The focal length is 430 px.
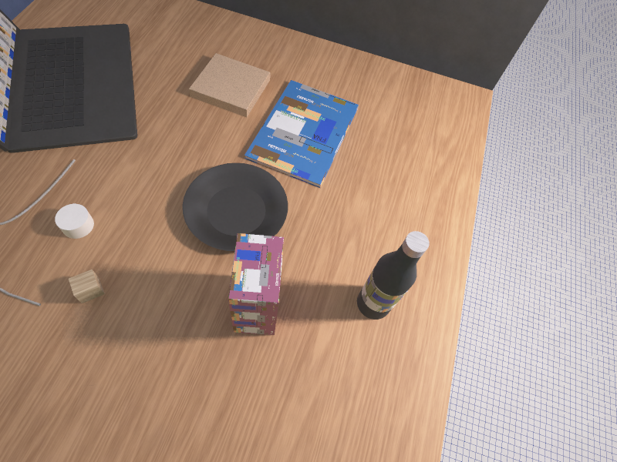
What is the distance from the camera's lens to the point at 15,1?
171.7 cm

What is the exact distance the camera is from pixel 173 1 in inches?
42.23

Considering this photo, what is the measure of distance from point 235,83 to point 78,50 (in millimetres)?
355

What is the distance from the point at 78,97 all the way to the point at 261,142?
0.384 meters

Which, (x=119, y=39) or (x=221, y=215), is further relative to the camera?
(x=119, y=39)

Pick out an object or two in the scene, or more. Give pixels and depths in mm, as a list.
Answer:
- cylinder (74, 221): 724 mm
- book (302, 133): 896 mm
- block (86, 286): 668 mm
- plate (234, 204): 804 mm

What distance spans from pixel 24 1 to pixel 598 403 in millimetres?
2720

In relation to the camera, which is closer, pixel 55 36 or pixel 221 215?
pixel 221 215

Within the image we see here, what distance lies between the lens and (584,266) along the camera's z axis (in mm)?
1847

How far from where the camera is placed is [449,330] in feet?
2.409

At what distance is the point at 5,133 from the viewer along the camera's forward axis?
0.805m

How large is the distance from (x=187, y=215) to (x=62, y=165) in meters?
0.270

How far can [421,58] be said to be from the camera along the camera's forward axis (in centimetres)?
107.9

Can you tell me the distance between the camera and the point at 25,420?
0.603m

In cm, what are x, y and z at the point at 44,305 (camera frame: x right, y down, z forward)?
(-41.9, 11.8, 68.2)

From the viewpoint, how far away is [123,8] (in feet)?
3.414

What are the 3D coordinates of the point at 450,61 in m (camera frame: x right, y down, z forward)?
(0.351, -0.419, 1.061)

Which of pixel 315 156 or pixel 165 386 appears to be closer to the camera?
pixel 165 386
